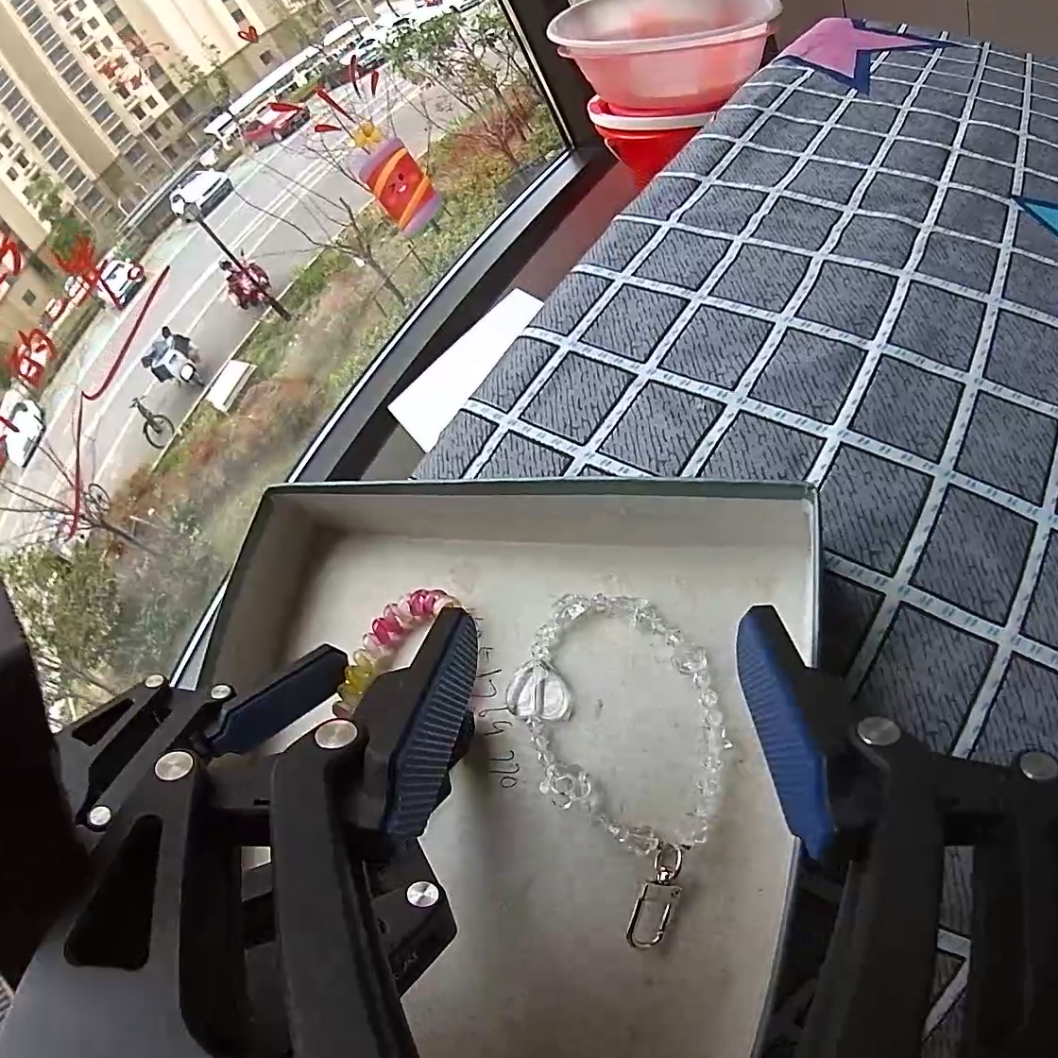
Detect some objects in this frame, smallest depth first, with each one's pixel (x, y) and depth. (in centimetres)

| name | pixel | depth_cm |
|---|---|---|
| open gray box | [541, 898] | 13.3 |
| clear bead bracelet | [537, 694] | 16.6 |
| colorful bead bracelet | [386, 633] | 18.8 |
| red plastic bucket | [646, 144] | 84.8 |

